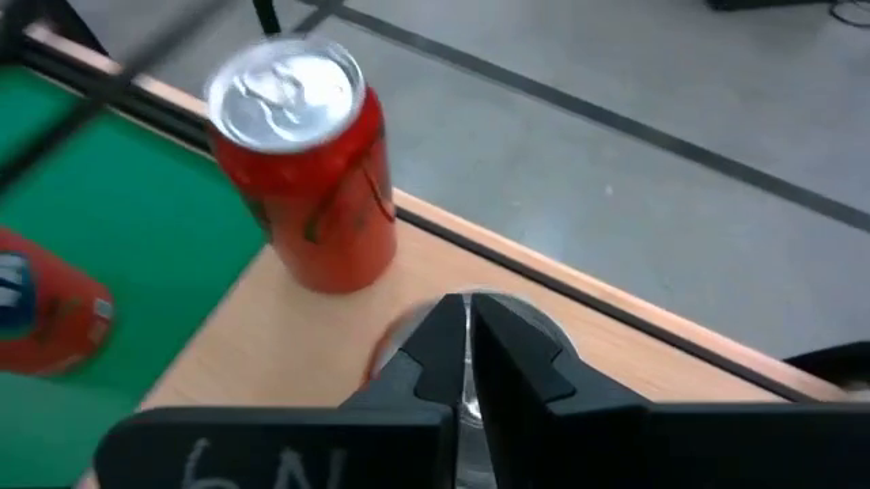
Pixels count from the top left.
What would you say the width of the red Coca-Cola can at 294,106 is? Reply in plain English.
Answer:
58 millimetres or so.
